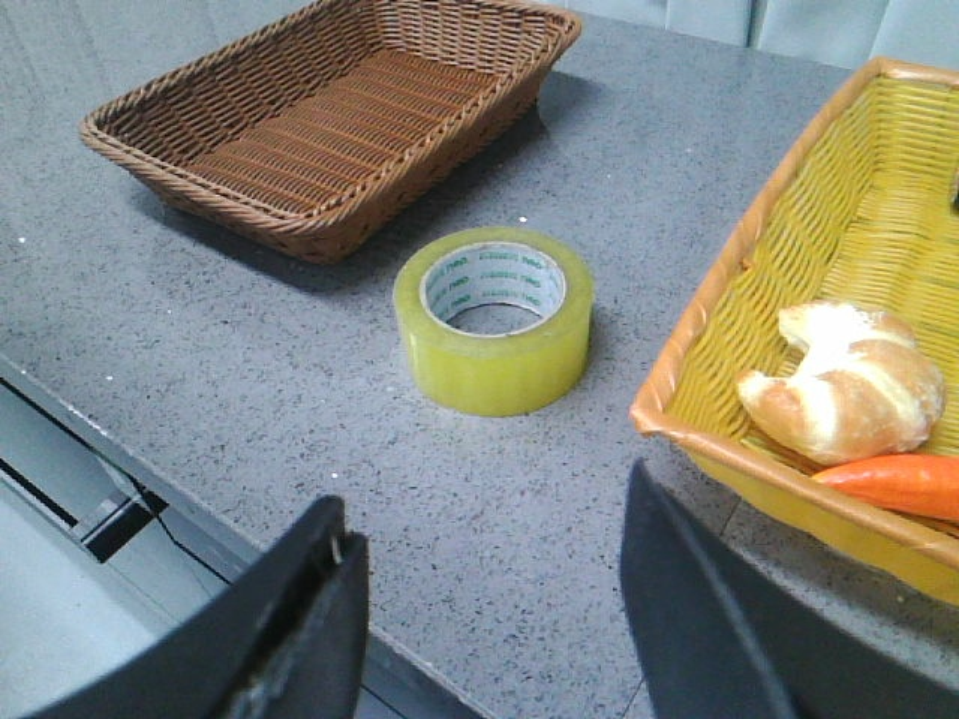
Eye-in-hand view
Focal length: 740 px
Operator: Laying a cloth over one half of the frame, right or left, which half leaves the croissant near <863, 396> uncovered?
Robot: left
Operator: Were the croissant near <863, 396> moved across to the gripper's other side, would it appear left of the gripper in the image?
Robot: yes
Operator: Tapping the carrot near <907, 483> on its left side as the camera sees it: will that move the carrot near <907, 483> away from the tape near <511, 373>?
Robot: yes
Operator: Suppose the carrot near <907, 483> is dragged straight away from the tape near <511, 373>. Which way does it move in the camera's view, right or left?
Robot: right
